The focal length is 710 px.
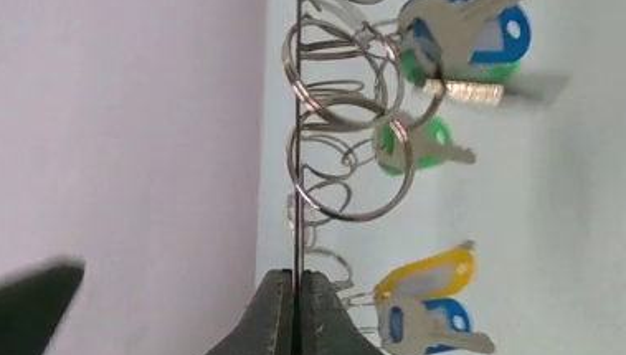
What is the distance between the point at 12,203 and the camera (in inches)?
29.88

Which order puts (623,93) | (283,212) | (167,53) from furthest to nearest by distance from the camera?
(167,53)
(283,212)
(623,93)

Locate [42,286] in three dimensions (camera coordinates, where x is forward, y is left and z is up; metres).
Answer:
(0.306, 0.118, -0.048)

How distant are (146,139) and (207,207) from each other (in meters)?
0.11

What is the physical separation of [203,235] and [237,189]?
0.07 metres

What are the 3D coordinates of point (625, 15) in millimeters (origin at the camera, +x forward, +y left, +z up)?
(391, -170, 88)

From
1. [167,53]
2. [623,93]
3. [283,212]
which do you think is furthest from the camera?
[167,53]

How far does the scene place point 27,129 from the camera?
771 mm

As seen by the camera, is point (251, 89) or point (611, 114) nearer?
point (611, 114)

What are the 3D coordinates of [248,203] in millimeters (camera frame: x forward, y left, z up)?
(886, 81, -34)

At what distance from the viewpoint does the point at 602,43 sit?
1.327ft

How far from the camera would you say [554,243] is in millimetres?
420

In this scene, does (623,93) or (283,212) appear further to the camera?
(283,212)

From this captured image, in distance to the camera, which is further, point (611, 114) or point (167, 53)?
point (167, 53)

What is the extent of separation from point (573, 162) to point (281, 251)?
0.40 m

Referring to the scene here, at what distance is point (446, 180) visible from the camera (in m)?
0.52

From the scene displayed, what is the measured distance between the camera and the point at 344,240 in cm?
64.0

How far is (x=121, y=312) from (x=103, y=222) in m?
0.11

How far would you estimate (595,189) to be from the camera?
39.8 centimetres

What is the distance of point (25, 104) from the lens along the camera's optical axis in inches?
30.46

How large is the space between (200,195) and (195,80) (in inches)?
5.54

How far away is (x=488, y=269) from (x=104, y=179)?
492mm

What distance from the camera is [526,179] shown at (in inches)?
17.56
